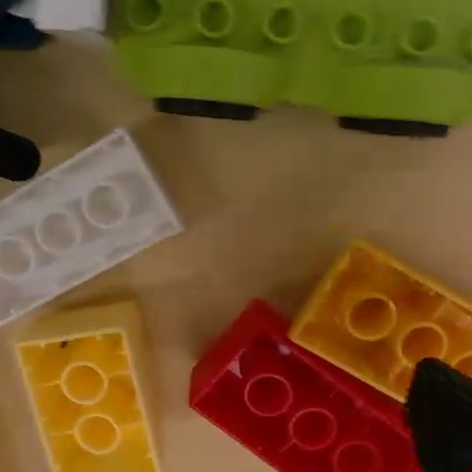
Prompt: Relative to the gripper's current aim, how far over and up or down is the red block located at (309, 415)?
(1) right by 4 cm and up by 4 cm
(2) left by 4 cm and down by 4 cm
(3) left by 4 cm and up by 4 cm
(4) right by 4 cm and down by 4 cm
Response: (4)

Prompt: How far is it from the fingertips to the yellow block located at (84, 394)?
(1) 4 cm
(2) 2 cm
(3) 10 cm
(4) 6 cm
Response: (4)

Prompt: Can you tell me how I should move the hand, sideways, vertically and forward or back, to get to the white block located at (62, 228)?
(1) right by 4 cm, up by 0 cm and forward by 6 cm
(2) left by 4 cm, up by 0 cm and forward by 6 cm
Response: (2)

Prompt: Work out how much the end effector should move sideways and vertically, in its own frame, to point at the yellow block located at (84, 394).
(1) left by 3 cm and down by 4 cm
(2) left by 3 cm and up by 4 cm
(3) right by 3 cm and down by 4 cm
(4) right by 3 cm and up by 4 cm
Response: (1)

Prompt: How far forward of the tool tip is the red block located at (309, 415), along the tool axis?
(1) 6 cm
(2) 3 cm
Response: (2)

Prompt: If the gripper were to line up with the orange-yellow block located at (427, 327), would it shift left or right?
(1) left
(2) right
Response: (2)

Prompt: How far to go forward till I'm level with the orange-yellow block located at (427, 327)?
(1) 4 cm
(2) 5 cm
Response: (1)

